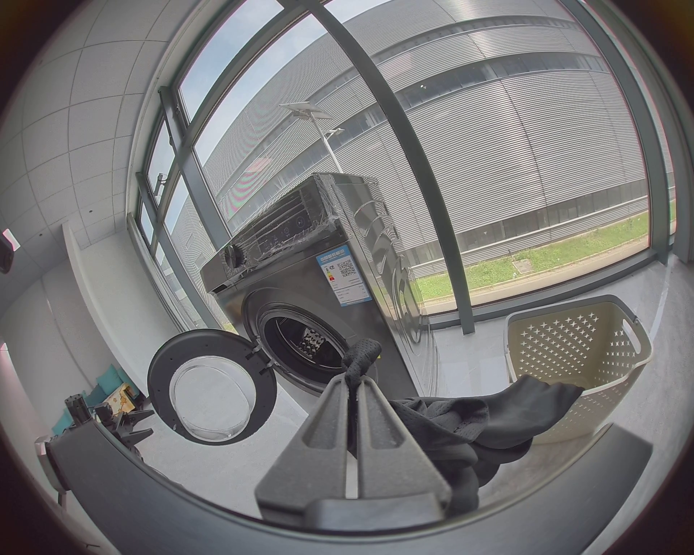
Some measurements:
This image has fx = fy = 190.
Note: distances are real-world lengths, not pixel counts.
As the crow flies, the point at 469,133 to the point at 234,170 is 57.1 inches.
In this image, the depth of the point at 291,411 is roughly 34.8 inches.
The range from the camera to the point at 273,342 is 24.0 inches.
